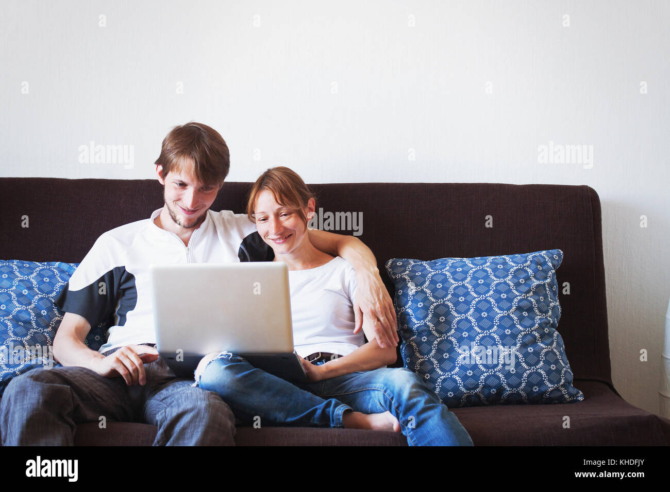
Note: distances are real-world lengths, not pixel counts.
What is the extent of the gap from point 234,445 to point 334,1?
66.9 inches

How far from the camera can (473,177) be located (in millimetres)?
2191

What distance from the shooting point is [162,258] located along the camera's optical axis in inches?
69.2

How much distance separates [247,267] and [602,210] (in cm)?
154

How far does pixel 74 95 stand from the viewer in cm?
223

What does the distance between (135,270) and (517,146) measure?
146 centimetres

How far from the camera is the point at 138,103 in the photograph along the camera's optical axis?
2.23m

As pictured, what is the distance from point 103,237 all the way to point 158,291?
55cm

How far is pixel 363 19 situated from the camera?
7.25 feet

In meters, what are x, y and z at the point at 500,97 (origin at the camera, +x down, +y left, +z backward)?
(-0.58, -0.64, -2.19)

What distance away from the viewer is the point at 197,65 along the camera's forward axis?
87.6 inches

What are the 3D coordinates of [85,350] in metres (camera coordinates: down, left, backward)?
(0.29, 0.69, -1.56)

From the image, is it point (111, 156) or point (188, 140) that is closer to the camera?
point (188, 140)

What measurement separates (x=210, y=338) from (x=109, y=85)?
134 cm

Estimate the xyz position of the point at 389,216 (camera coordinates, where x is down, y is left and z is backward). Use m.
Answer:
(-0.10, -0.19, -1.95)

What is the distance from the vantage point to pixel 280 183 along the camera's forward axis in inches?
67.4

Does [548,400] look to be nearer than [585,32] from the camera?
Yes

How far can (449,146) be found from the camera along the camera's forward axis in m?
2.20

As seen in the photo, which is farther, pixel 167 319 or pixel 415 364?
pixel 415 364

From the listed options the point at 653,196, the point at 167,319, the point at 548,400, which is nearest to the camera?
the point at 167,319

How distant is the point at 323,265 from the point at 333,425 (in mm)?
529

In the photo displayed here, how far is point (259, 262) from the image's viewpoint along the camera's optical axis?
1302 mm

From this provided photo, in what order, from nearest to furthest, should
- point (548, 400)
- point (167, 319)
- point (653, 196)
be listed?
1. point (167, 319)
2. point (548, 400)
3. point (653, 196)
